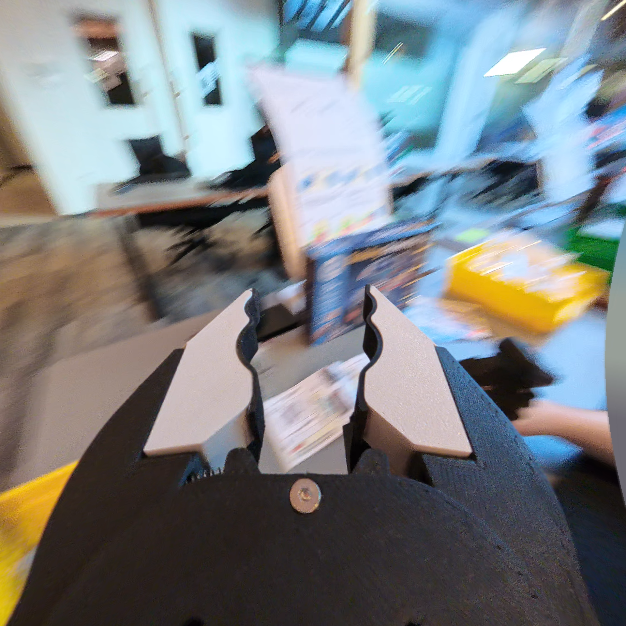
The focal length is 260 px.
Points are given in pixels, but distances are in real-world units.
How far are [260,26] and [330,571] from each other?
17.379ft

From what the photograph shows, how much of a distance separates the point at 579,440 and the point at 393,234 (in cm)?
42.7

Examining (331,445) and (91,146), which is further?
(91,146)

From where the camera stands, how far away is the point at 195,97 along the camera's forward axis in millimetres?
3552

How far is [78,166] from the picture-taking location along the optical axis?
128.63 inches

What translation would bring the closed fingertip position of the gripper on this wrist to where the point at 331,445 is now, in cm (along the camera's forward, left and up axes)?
(26.7, -2.9, -22.6)

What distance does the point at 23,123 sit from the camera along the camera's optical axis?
113.24 inches

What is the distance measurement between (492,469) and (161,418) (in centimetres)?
8.0

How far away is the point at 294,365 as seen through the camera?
0.555 metres

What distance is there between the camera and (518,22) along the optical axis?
4686 mm

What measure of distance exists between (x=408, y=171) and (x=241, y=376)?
283.4 cm

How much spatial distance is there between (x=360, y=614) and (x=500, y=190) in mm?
5633

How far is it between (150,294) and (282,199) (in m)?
1.690

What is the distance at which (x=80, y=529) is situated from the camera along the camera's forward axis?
0.049m

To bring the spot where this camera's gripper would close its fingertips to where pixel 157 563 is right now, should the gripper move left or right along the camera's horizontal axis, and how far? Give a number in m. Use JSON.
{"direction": "left", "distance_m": 0.024}

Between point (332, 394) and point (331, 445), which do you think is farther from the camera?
point (332, 394)

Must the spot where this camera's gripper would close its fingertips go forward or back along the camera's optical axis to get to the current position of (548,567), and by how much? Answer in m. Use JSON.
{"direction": "back", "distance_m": 0.108}

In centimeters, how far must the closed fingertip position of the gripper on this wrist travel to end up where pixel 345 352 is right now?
45.2

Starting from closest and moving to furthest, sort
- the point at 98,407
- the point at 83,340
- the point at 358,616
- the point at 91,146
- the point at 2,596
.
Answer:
the point at 358,616, the point at 2,596, the point at 98,407, the point at 83,340, the point at 91,146

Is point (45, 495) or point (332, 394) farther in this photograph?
point (332, 394)

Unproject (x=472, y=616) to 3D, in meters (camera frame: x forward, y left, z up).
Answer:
(0.037, -0.023, -0.043)

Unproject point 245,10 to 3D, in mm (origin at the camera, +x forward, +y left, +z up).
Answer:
(3376, 865, 3887)

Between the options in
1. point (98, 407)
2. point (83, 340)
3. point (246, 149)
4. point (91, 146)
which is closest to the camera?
point (98, 407)

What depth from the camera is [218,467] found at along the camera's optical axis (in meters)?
0.067

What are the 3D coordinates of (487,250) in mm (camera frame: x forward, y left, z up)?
(772, -512, 184)

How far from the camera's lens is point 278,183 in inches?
19.76

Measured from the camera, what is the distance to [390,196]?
241.8 centimetres
